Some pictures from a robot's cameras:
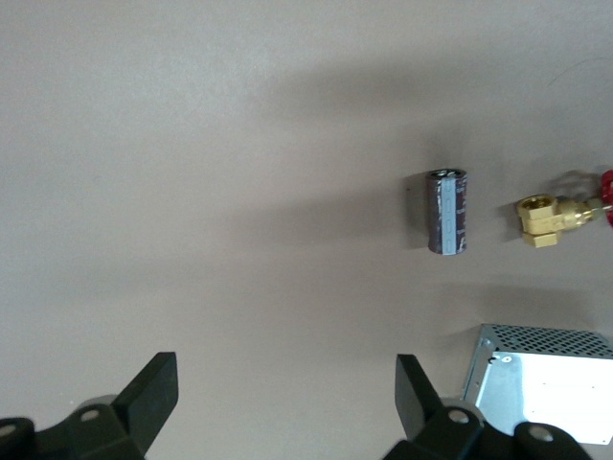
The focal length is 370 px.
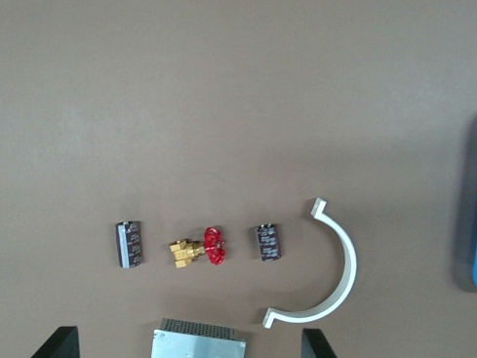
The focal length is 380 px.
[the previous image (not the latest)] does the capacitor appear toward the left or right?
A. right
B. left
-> A
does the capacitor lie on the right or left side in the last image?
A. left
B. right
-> A
